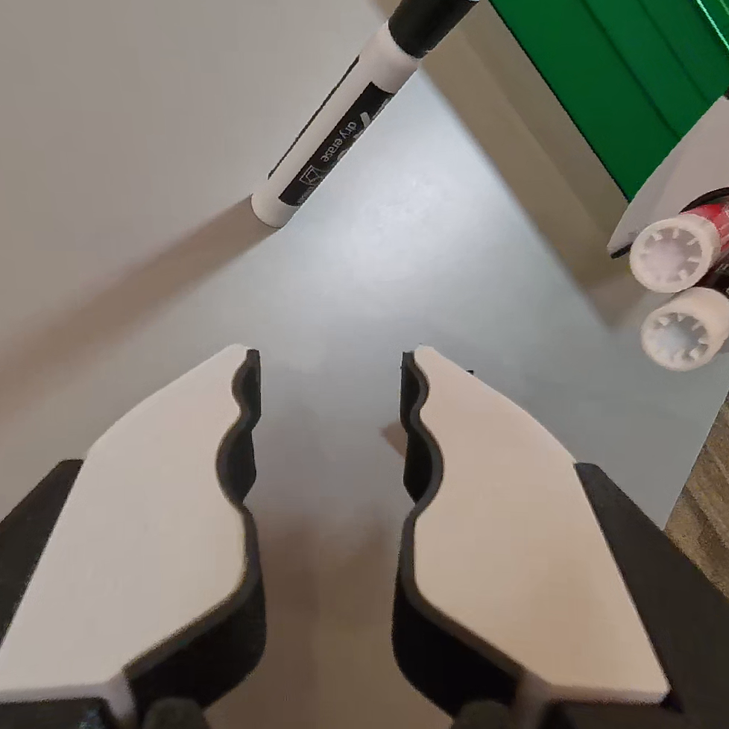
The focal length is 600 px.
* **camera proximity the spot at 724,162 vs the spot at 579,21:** the spot at 724,162
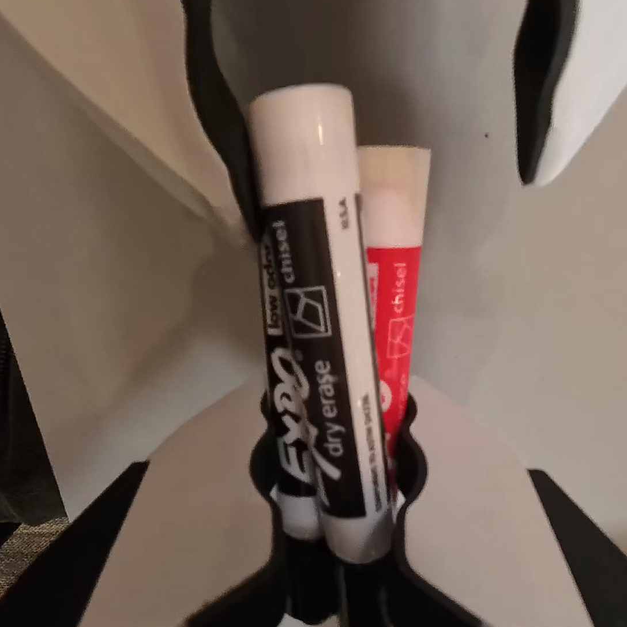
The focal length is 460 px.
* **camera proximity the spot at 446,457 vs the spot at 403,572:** the spot at 403,572
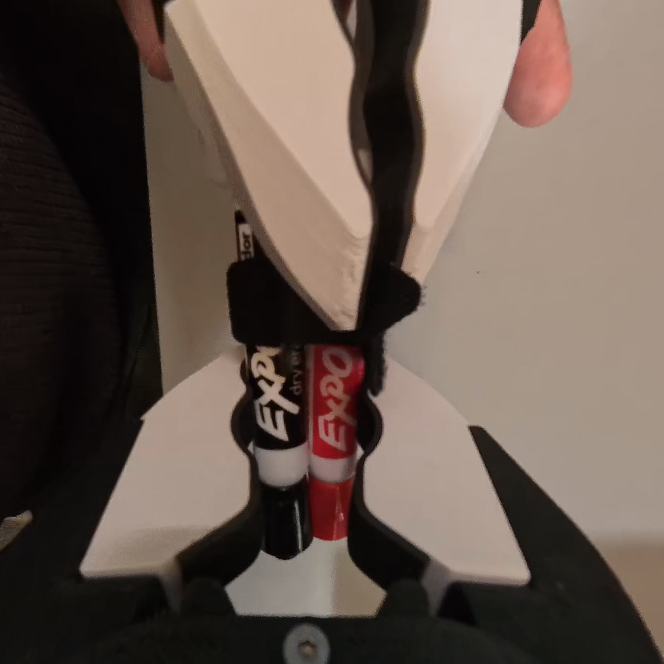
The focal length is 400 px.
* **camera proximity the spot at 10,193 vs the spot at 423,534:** the spot at 423,534
